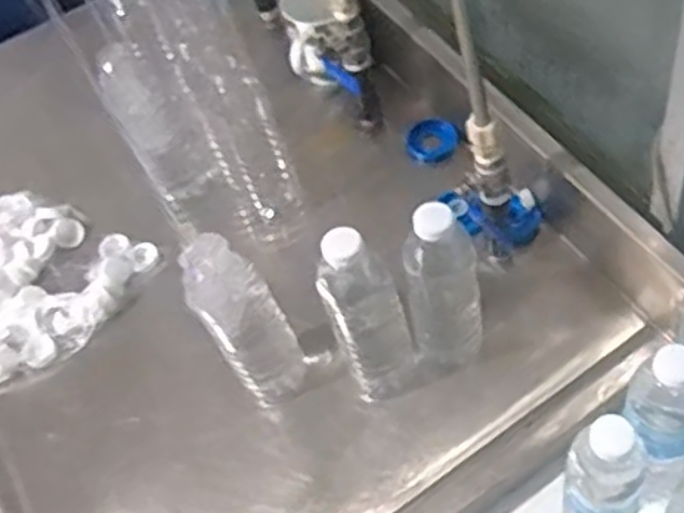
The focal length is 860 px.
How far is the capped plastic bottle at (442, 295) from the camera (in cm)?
74.2
